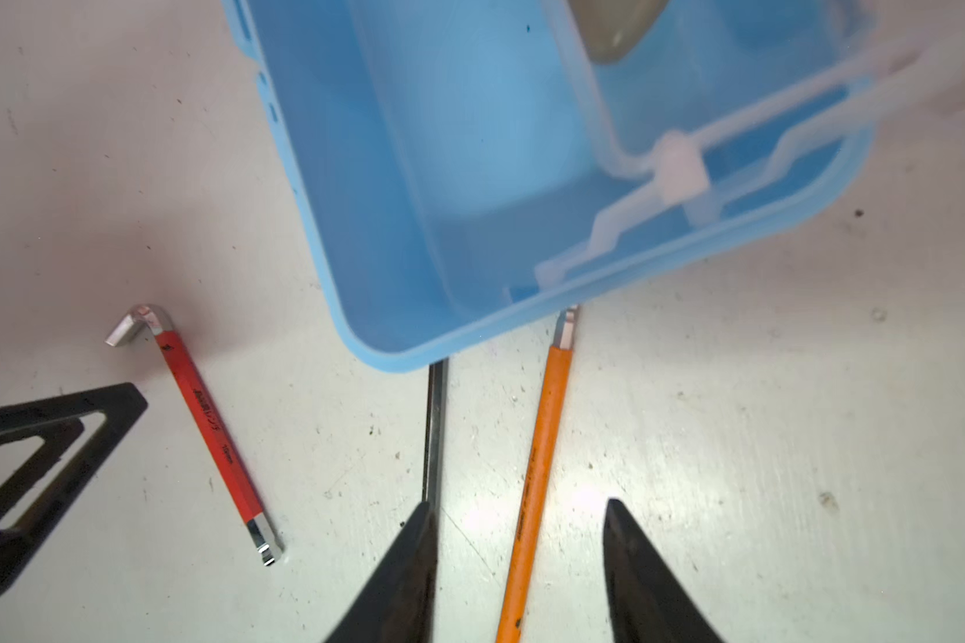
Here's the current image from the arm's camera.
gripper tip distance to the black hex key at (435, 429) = 4.4 in.
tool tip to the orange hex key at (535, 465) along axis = 2.7 in.
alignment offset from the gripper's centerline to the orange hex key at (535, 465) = 0.5 in right and 2.4 in down.
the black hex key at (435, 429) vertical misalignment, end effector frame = 2.3 in down.
